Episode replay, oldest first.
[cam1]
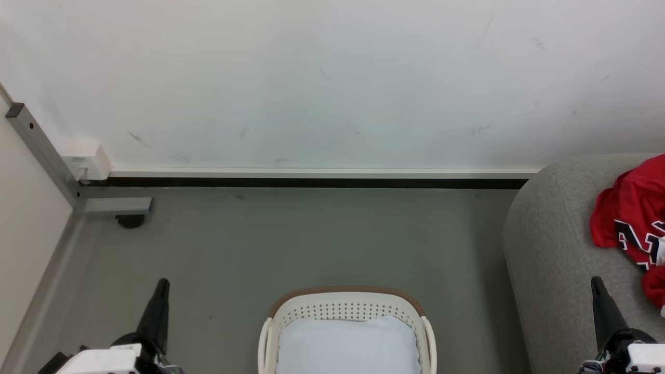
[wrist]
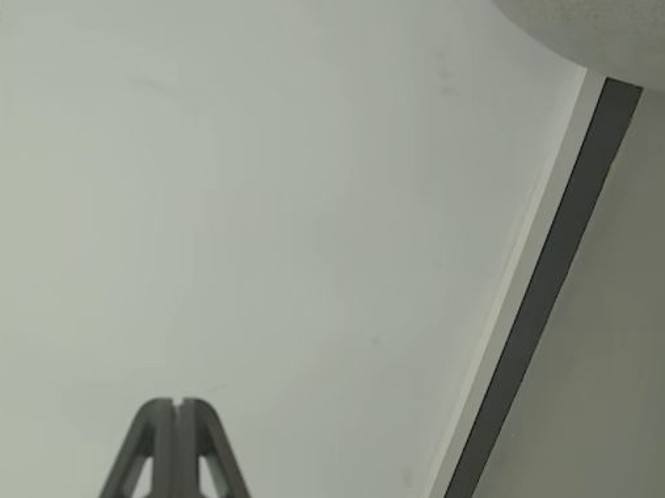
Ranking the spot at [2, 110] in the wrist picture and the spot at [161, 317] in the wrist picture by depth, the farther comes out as the spot at [161, 317] in the wrist picture.
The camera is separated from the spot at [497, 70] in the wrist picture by 685 mm.
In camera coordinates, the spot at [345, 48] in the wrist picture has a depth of 637 mm.
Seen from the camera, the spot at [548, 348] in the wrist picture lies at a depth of 801 mm.
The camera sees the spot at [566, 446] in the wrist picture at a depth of 752 mm.
